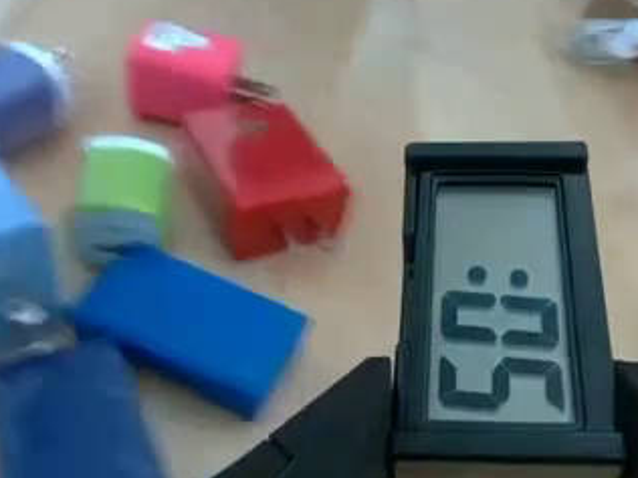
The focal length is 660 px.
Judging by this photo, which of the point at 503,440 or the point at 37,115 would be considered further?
the point at 37,115

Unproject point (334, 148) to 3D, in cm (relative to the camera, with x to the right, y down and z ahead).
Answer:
(0.8, -4.2, 30.6)

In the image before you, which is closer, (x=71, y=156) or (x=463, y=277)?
(x=463, y=277)

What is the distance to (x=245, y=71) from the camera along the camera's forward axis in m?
0.34

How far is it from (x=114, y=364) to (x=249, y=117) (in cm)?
11.5

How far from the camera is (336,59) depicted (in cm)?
36.5

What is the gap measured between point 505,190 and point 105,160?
15.2 cm

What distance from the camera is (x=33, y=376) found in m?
0.18

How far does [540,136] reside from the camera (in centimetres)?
35.0

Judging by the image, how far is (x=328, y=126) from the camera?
318mm

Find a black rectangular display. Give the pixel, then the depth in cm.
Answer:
(505, 337), 10.2 cm

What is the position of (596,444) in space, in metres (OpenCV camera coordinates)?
(0.040, 0.030, 0.087)

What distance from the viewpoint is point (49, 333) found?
200 millimetres

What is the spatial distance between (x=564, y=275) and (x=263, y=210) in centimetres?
14.3

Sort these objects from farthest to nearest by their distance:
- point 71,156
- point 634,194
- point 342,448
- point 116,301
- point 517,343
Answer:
point 634,194, point 71,156, point 116,301, point 517,343, point 342,448

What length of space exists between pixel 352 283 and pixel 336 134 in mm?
94

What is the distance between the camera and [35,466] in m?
0.17

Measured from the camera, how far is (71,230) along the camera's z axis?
22.3cm
